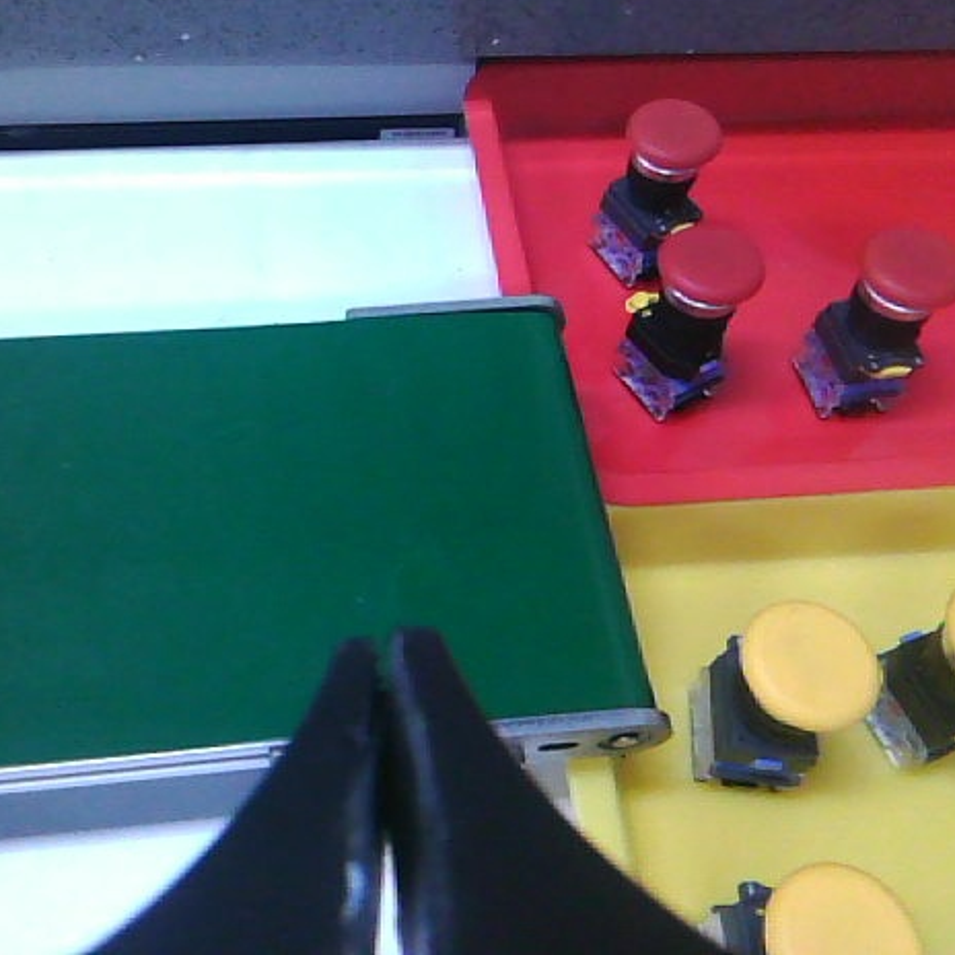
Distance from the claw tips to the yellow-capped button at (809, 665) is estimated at 8.1 inches.
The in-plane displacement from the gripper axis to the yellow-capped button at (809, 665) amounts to 4.5 inches to the right and 3.5 inches down.
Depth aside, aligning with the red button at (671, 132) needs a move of 4.4 inches to the right and 1.6 inches up.
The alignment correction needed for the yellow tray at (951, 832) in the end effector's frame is 7.1 inches to the right and 6.5 inches down.
